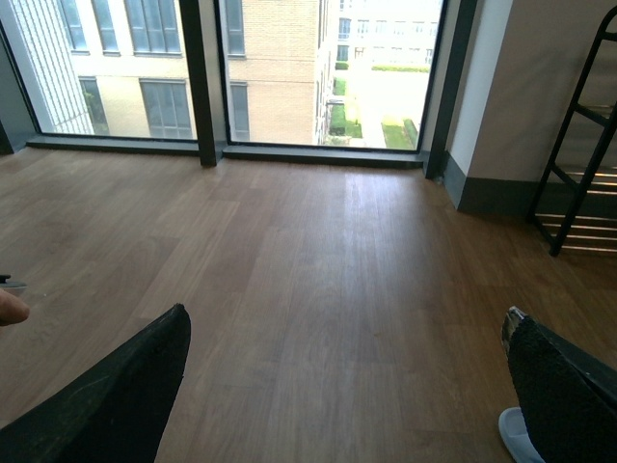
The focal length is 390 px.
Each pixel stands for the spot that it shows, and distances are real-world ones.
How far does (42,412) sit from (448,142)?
1442 mm

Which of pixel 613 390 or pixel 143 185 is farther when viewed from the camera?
pixel 143 185

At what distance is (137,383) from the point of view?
0.244ft

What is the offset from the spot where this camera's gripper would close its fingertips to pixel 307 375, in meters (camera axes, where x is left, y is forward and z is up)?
(0.010, 0.587, -0.227)

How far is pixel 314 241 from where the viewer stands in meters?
1.05

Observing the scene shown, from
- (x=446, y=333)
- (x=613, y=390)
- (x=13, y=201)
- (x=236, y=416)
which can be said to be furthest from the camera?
(x=13, y=201)

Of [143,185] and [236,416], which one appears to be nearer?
[236,416]

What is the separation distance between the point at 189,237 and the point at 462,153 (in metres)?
0.87

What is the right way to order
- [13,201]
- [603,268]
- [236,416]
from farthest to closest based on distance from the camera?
[13,201] → [603,268] → [236,416]

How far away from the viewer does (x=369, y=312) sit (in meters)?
0.82

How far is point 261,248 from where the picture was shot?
3.329 ft

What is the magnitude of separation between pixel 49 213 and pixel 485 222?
1316 mm

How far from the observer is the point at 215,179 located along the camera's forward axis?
4.487 ft

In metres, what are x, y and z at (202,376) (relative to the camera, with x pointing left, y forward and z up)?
(0.187, 0.685, -0.249)

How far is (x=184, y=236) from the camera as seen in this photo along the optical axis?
105.4cm

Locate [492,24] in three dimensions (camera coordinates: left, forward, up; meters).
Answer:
(-0.494, 1.019, 0.569)

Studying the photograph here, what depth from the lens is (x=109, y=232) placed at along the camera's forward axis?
1.06 metres

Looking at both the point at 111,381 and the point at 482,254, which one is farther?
the point at 482,254

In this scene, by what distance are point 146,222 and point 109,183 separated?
0.33 meters

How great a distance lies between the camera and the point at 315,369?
699 mm

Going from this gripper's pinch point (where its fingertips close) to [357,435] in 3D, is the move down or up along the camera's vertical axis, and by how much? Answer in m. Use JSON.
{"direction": "down", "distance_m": 0.289}

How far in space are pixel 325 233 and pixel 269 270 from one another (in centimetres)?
22.0

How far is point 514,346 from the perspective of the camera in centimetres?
9.3

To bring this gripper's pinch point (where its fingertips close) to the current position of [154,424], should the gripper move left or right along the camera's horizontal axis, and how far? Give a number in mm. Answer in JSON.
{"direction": "left", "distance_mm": 42}

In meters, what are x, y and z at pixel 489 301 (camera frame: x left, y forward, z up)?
(-0.406, 0.855, -0.144)

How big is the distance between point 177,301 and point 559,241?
97.1cm

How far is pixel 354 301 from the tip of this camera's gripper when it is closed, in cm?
76.6
